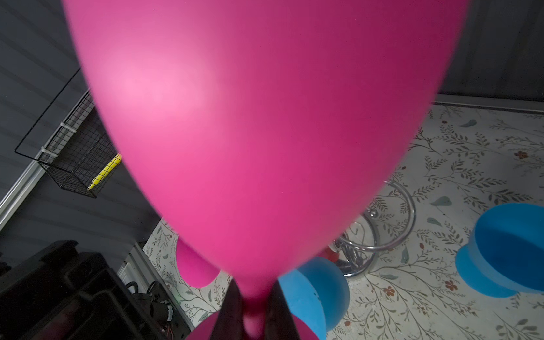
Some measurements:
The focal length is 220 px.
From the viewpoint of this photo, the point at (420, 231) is 17 in away.
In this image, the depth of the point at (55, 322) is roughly 4 in.
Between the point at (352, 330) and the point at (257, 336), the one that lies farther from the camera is the point at (352, 330).
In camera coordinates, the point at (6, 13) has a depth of 17 in.
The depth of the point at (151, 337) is 4 in.
